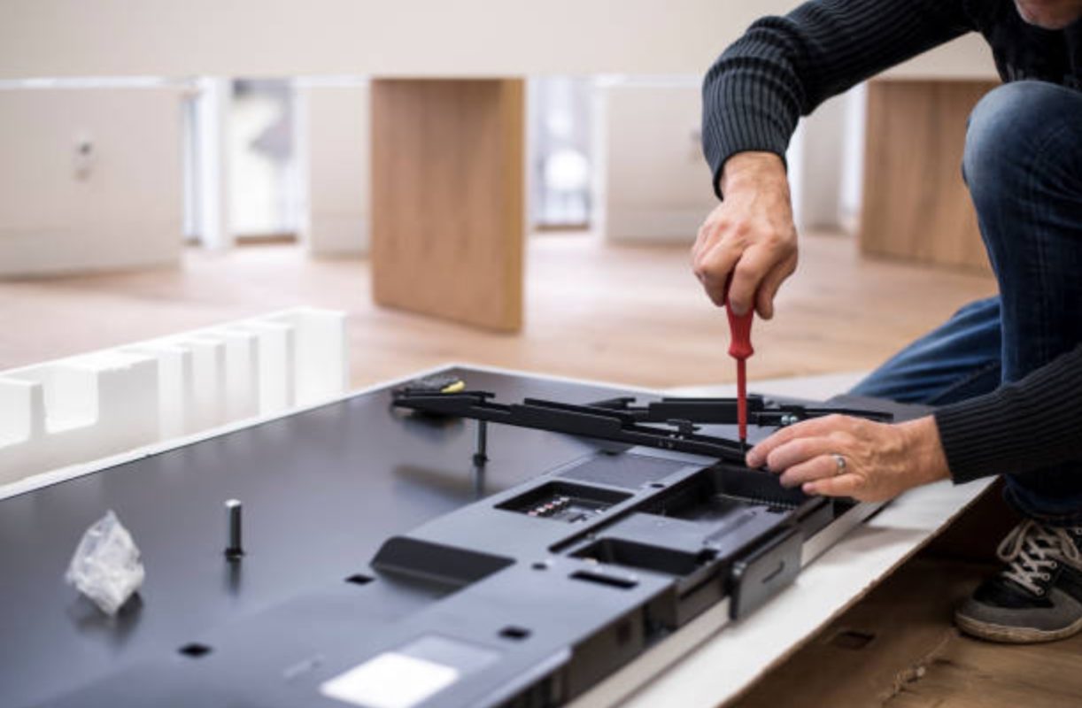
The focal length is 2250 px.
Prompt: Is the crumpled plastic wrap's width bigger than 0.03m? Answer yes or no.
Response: yes

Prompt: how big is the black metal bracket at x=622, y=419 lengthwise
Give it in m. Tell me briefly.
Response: It's 0.47m long.

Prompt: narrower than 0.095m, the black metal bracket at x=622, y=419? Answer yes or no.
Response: yes

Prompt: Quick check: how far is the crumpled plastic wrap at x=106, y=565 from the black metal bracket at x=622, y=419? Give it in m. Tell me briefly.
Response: They're about 0.60m apart.

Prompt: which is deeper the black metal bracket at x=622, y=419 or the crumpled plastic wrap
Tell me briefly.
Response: The black metal bracket, I'd say.

